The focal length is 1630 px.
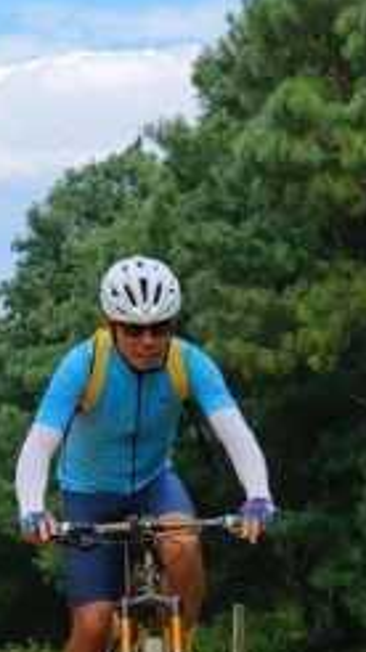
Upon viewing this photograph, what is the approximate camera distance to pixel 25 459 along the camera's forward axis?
6.99m

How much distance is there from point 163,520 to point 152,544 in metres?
0.16

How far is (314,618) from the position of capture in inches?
1142

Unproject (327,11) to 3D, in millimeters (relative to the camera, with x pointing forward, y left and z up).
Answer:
(19190, -1674, 3646)

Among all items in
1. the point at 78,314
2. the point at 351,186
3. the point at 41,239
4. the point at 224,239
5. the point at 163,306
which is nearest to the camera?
the point at 163,306

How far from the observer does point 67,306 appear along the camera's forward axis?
3265 centimetres

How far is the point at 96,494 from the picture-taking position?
721 cm

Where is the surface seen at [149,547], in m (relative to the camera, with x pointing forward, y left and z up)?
(7.00, 0.14, -0.96)

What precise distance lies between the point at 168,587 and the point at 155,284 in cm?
130

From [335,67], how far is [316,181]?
2.39m

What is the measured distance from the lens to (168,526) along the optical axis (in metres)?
6.85

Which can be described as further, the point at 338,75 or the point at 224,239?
the point at 224,239

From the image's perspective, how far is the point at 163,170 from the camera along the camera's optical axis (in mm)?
30311

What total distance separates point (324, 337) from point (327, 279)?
1065 mm

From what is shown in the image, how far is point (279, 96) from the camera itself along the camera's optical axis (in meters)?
17.5

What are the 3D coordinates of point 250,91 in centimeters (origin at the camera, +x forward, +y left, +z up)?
(2176, -89, 310)

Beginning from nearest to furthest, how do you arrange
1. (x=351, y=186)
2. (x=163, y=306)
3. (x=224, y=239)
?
(x=163, y=306) < (x=351, y=186) < (x=224, y=239)

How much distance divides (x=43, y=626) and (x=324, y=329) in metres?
22.6

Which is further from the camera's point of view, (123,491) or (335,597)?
(335,597)

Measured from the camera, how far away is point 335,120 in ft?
57.2

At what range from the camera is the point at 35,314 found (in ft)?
125

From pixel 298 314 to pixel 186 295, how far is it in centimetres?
604

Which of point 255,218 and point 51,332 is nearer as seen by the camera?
point 255,218
